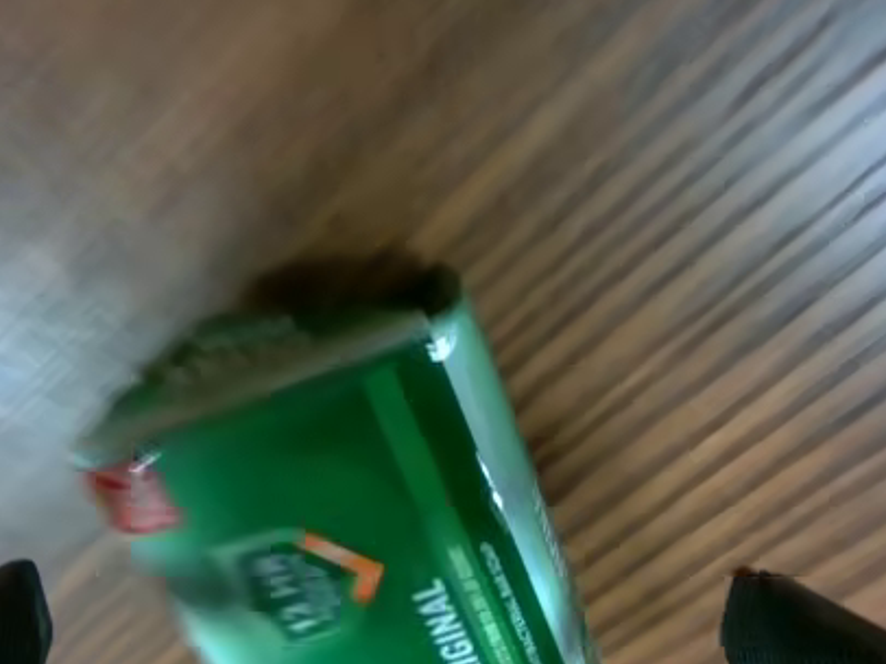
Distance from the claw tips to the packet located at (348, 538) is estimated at 1 centimetre.
